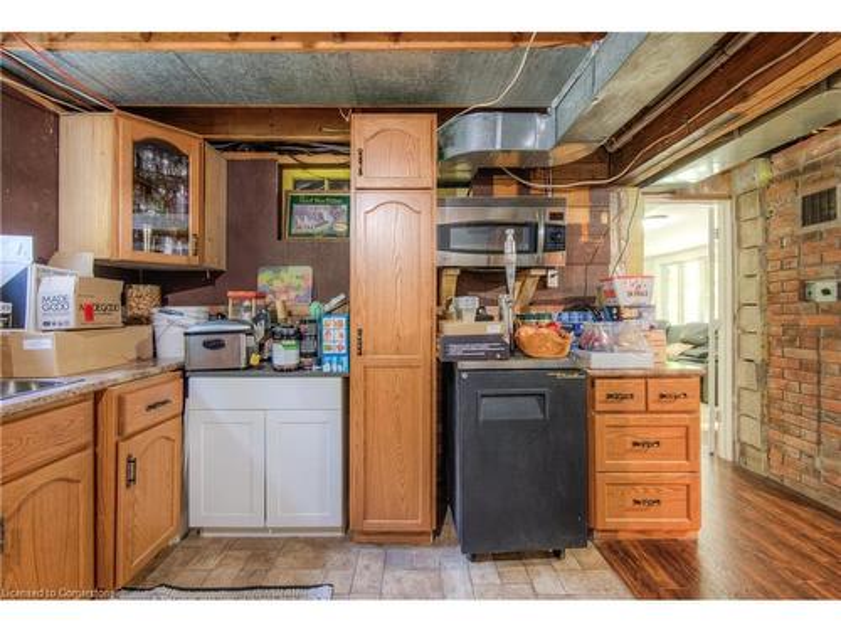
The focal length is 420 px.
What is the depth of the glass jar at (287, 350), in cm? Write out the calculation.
Opposite edges: (285, 324), (285, 371)
Physical size ~ 23.7 cm
Size in the image = 371 - 324 = 47 px
Distance from the camera = focal length * physical size / size in the image = 420 * 23.7 / 47 = 211.8 cm
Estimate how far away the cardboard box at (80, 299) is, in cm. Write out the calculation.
Opposite edges: (36, 302), (122, 302)
Physical size ~ 36.7 cm
Size in the image = 122 - 36 = 86 px
Distance from the camera = focal length * physical size / size in the image = 420 * 36.7 / 86 = 179.2 cm
